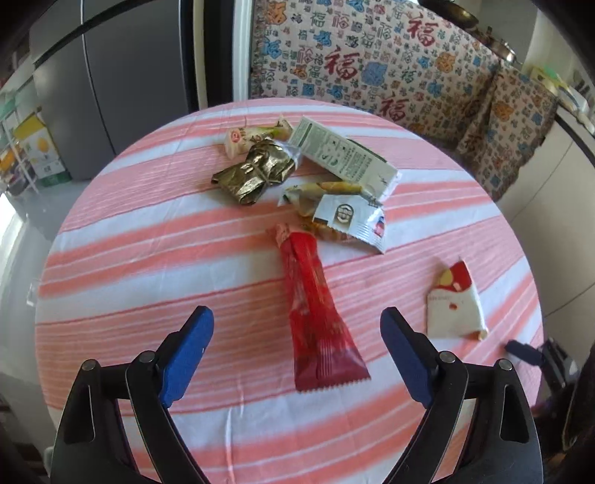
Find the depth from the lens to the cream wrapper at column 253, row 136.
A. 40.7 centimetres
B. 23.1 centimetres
B
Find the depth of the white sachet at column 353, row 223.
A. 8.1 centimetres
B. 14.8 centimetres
B
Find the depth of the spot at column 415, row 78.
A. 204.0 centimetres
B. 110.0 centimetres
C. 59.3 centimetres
C
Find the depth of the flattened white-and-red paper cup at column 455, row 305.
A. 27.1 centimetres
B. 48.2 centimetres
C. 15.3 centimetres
C
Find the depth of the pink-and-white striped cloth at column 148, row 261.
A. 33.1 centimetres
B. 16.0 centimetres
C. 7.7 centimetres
B
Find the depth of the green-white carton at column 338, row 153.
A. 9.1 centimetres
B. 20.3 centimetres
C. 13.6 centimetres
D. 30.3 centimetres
B
